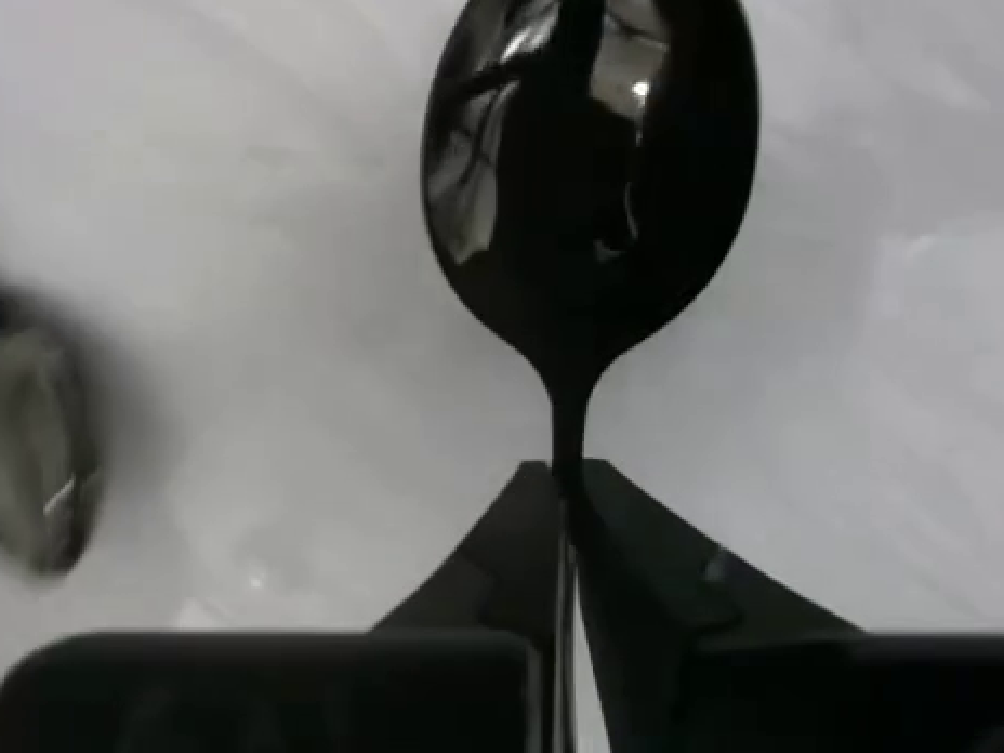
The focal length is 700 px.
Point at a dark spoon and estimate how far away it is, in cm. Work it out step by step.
Location: (591, 133)
Edge pixels: (433, 247), (728, 247)
Size in the image = 728 - 433 = 295 px
True size ≈ 3.6 cm
Depth = focal length · true size / size in the image = 700 · 3.6 / 295 = 8.5 cm
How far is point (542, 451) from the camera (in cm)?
13.9
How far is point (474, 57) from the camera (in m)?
0.078
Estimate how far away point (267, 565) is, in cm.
15.8
